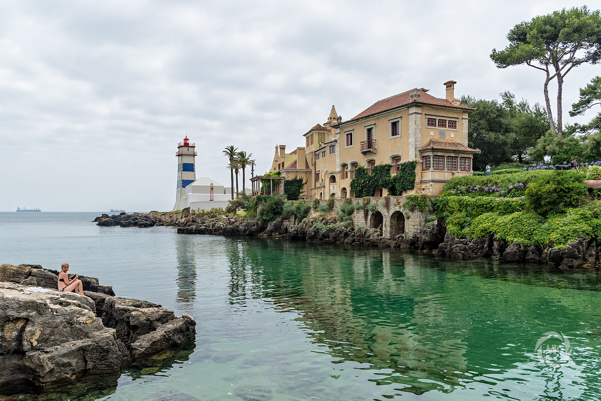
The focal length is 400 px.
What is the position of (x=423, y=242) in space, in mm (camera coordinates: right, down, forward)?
(10988, 3730, 35875)

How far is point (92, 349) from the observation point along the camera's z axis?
10.0 m

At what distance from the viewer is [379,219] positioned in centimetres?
4525

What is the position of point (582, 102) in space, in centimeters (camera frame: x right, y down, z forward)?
(3013, -1048, 4300)

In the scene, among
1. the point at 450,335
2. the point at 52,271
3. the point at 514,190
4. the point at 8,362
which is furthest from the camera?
the point at 514,190

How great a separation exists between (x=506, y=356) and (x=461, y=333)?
190cm

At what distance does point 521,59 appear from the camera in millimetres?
45719

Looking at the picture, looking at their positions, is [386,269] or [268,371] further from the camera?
[386,269]

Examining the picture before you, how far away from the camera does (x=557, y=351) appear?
36.8 ft

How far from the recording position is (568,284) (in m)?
19.7

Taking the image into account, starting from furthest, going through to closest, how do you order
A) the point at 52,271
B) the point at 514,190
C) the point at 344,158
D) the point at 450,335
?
1. the point at 344,158
2. the point at 514,190
3. the point at 52,271
4. the point at 450,335

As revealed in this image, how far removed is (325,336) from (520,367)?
532cm

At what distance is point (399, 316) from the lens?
14.7 metres

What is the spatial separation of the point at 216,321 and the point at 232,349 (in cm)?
312

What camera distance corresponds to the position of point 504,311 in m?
15.1

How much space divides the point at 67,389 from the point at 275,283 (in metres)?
13.2

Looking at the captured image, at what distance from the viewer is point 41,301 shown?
388 inches

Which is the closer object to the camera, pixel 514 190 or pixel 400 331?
pixel 400 331

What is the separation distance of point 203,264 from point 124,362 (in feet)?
66.7

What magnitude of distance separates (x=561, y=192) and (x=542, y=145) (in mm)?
16682

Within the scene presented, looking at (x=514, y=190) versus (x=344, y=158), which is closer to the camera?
(x=514, y=190)

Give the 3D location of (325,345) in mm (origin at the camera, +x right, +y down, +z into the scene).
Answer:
(723, 4179, 11656)

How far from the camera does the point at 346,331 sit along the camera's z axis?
509 inches
